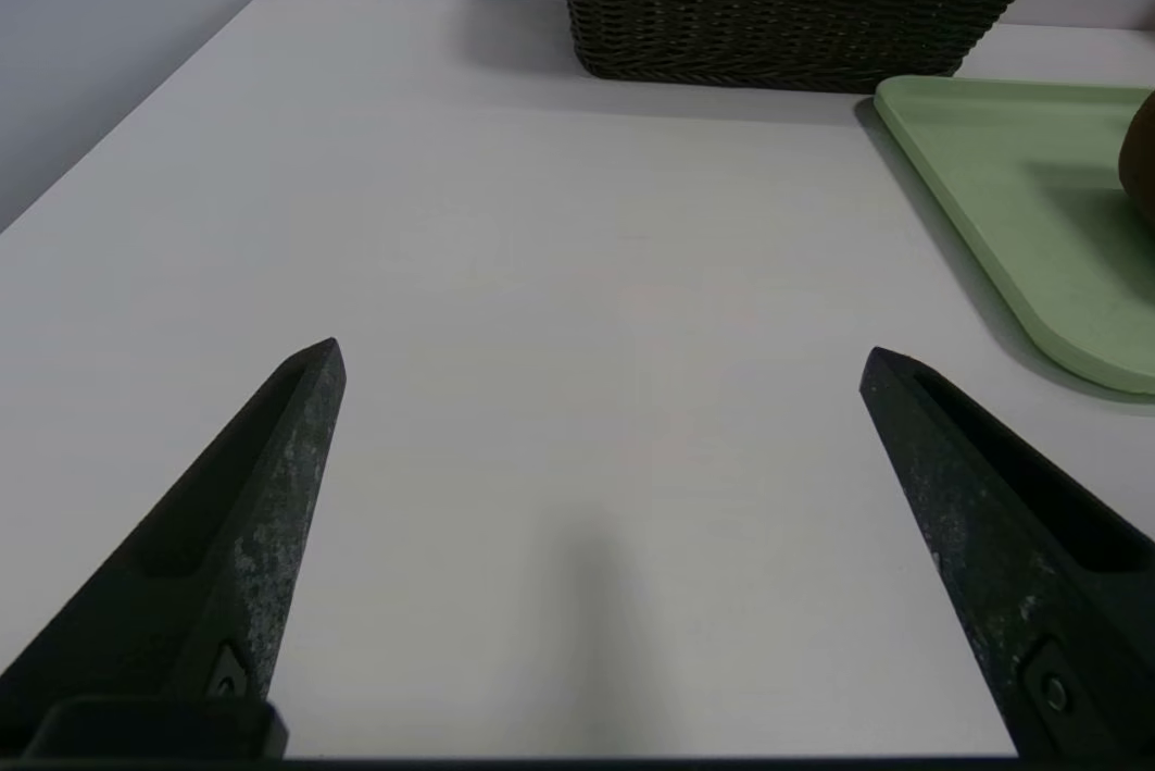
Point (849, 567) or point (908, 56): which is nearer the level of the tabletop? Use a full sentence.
Of point (849, 567) and point (908, 56), point (849, 567) is lower.

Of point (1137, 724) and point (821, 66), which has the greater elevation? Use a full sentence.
The one that's higher is point (1137, 724).

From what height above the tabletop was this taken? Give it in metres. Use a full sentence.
The lens's height over the tabletop is 0.17 m.

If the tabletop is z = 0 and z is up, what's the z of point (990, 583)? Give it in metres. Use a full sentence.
Point (990, 583) is 0.09 m above the tabletop.

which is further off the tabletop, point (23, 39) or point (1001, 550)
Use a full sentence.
The one that's higher is point (1001, 550).

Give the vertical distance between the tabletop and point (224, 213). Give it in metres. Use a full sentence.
Point (224, 213) is 0.00 m above the tabletop.

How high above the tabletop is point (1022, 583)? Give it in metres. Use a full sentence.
Measured up from the tabletop, point (1022, 583) is at 0.10 m.

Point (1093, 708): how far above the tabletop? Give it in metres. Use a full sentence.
Point (1093, 708) is 0.10 m above the tabletop.

